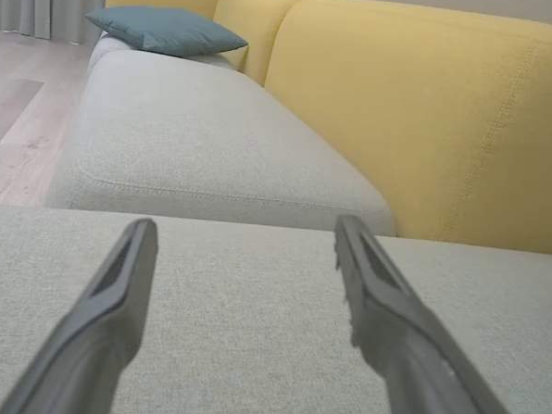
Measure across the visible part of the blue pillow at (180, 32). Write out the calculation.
Actual span ≈ 55.1 cm
Opposite edges: (98, 27), (238, 36)
Span in the image = sqrt((238 - 98)^2 + (36 - 27)^2) = 140 px
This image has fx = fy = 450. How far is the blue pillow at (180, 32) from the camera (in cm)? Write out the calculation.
Distance from the camera = focal length * actual span / span in the image = 450 * 55.1 / 140 = 177.1 cm
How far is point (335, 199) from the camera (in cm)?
74.0
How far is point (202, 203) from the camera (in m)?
0.658
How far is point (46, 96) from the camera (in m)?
2.048
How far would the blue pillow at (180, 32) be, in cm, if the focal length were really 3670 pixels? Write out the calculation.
Distance from the camera = focal length * actual span / span in the image = 3670 * 55.1 / 140 = 1444.4 cm
